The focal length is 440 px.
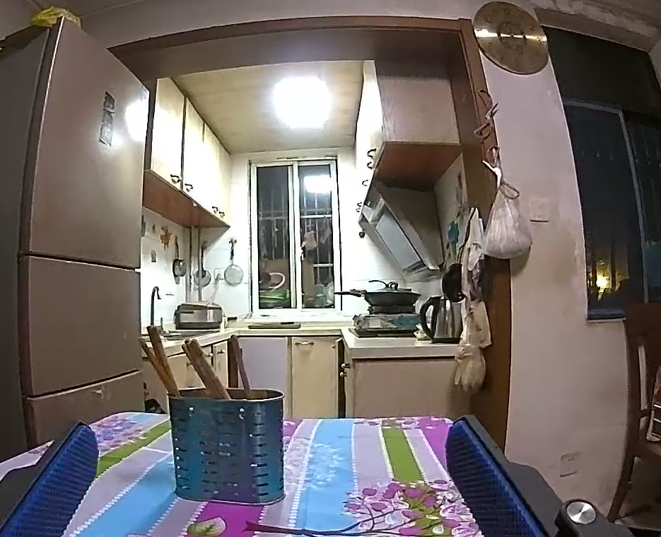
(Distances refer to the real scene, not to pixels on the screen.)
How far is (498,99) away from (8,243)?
1.740 m

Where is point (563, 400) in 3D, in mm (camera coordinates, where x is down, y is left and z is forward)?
(484, -918, 1461)

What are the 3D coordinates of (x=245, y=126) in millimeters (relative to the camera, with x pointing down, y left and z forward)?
(-1107, 635, 3224)

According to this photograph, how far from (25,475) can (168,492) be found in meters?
0.511

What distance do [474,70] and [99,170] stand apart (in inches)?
56.58

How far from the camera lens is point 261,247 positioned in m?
3.822

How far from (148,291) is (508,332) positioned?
7.444 feet

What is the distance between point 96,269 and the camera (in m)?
1.128

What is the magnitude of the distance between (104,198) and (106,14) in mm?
1188

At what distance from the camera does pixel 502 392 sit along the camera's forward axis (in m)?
1.479

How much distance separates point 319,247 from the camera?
385.4 cm

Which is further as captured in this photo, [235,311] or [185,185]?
[235,311]

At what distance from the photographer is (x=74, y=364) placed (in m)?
0.997

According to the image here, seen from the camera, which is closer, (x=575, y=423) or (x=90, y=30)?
(x=575, y=423)

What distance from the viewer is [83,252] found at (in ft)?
3.511

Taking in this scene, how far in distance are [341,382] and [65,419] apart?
225.7 cm

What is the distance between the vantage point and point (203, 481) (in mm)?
486

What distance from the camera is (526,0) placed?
161.4 centimetres

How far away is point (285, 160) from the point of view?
12.639ft

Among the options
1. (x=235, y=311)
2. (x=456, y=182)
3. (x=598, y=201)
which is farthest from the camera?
(x=235, y=311)

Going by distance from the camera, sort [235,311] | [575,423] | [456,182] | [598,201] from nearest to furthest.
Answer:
[575,423] → [598,201] → [456,182] → [235,311]

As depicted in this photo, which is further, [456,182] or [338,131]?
[338,131]

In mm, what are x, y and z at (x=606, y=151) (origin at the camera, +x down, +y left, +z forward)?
(-534, -1268, 1635)
